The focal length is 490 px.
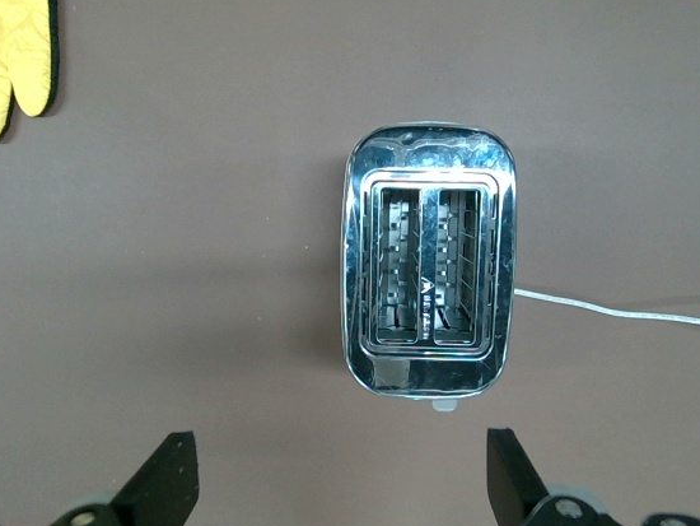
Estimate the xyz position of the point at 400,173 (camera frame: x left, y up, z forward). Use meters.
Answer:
(-0.044, 0.077, 0.426)

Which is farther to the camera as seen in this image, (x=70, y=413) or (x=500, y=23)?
(x=70, y=413)

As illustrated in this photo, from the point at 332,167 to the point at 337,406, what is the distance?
0.310 metres

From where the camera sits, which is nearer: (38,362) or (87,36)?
(87,36)

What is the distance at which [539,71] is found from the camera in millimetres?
576

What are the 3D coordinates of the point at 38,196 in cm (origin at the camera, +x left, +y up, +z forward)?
(39.9, 8.5, 64.8)

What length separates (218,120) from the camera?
0.617 meters

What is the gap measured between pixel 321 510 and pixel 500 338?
39.4 centimetres

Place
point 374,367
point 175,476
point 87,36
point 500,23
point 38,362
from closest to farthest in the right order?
point 175,476 → point 374,367 → point 500,23 → point 87,36 → point 38,362

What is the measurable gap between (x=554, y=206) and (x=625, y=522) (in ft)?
1.426

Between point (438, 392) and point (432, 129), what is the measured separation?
23.8cm

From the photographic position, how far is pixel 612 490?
63.3 centimetres

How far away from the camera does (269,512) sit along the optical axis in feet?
2.226

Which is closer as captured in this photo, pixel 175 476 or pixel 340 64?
pixel 175 476

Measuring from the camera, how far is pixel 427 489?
2.149 ft

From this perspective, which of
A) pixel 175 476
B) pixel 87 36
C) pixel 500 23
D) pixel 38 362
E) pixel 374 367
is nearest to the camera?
pixel 175 476

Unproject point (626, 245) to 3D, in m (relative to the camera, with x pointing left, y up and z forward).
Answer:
(-0.344, 0.022, 0.592)

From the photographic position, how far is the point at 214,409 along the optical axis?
2.184ft

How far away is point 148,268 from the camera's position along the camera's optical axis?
0.649m

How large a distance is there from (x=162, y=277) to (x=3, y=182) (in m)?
0.236

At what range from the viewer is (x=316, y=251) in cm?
62.7

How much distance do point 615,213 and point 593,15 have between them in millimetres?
236

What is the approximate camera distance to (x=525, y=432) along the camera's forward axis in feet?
2.079
